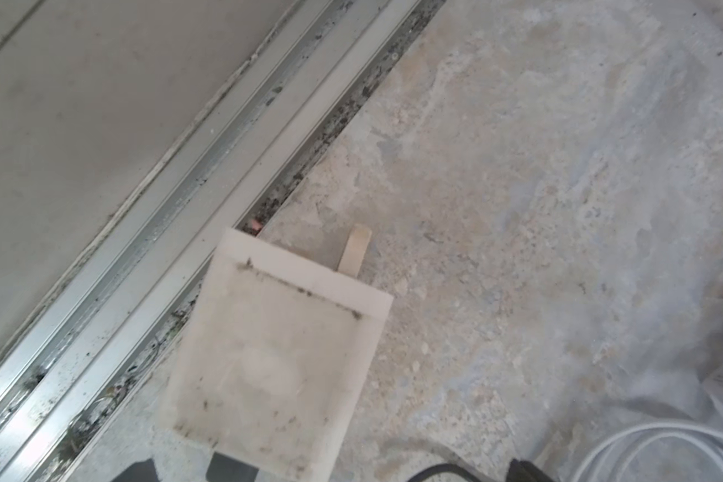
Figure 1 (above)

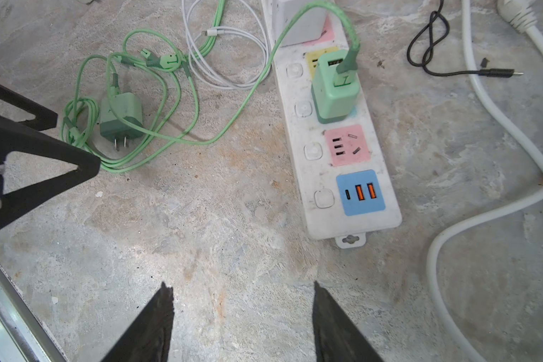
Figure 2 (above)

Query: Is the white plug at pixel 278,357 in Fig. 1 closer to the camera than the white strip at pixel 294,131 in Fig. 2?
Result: yes
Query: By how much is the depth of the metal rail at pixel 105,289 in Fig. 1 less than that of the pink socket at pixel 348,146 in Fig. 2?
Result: 49 mm
